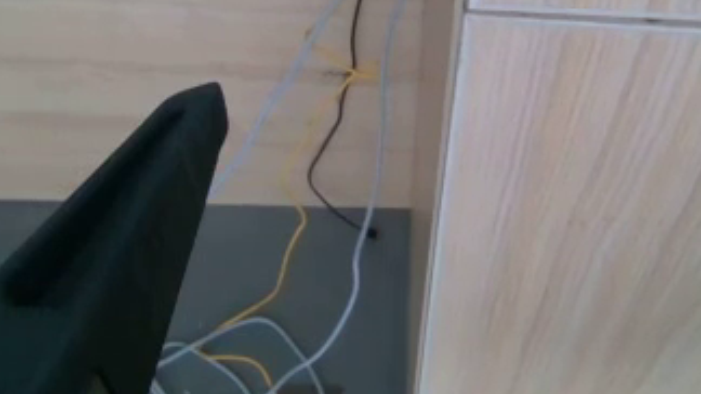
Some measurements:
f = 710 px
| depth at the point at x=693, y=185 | 446 mm |
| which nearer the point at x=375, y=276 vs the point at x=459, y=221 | the point at x=459, y=221 |
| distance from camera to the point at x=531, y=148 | 421 mm |
